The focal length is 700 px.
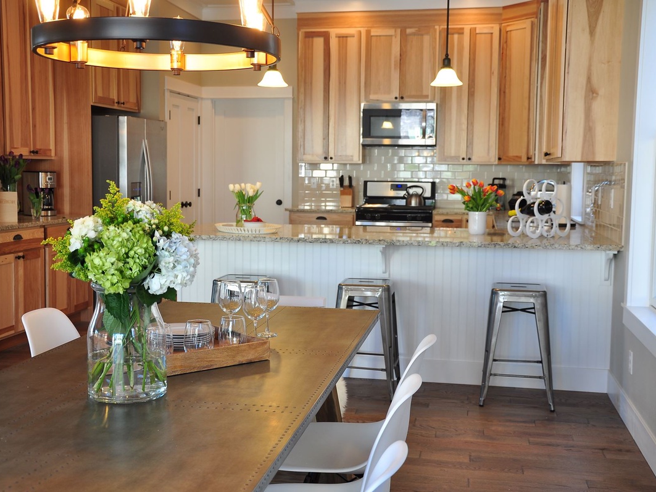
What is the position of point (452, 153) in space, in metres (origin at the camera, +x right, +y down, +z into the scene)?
(1.22, -0.91, 6.87)

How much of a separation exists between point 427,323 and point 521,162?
2811 mm

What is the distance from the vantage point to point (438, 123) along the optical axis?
270 inches

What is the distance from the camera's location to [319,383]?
193 centimetres

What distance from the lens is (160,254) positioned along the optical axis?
69.0 inches

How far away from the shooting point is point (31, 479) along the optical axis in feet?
4.23

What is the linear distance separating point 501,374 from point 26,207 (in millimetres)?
4016

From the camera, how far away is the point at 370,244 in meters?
4.26

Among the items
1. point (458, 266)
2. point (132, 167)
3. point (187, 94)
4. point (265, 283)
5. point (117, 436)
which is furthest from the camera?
point (187, 94)

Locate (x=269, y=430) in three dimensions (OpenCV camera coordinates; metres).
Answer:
(-0.13, 0.41, 1.56)

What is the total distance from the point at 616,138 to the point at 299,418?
10.5 ft

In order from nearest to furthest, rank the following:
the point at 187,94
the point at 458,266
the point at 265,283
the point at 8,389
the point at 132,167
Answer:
the point at 8,389, the point at 265,283, the point at 458,266, the point at 132,167, the point at 187,94

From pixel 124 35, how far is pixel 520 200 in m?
3.36

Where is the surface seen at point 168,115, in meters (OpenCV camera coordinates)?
(-1.56, -1.27, 6.78)

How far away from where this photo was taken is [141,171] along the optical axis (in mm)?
6055

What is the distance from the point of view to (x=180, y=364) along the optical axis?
6.60ft

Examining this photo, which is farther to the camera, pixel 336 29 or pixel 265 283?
pixel 336 29

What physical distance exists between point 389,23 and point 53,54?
5.05 metres

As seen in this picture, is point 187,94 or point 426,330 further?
point 187,94

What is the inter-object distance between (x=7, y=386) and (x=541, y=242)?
3.07 meters

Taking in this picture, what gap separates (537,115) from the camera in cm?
594

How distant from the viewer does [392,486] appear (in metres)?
2.87

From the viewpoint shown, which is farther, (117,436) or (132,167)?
(132,167)
